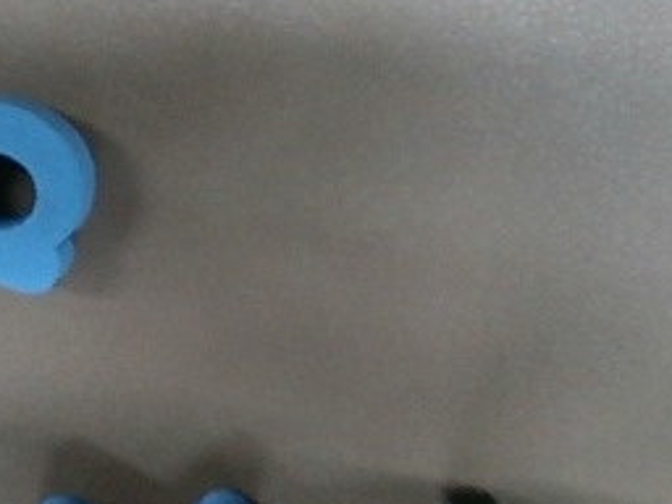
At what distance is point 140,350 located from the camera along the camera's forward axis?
5.81 inches

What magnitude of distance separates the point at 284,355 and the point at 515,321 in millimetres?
33

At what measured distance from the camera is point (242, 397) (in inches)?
5.93

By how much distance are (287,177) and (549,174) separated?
0.120ft

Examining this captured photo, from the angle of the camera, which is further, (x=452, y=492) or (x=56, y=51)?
(x=452, y=492)

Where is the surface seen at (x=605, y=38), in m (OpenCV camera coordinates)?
(0.037, -0.030, 0.141)

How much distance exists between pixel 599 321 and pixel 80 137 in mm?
78

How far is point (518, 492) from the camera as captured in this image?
6.23 inches

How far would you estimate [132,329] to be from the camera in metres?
0.15

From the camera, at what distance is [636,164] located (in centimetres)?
14.6

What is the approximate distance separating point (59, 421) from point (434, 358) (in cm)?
5.6

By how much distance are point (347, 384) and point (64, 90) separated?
59 mm

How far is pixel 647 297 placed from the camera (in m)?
0.15

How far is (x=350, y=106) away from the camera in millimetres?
141

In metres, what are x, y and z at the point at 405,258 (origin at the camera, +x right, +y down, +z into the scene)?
(0.009, 0.001, 0.147)

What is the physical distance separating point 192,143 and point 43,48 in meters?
0.03

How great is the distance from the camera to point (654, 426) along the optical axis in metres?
0.16

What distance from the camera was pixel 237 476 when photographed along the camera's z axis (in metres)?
0.15

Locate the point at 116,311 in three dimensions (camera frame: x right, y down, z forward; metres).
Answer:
(-0.032, 0.008, 0.146)
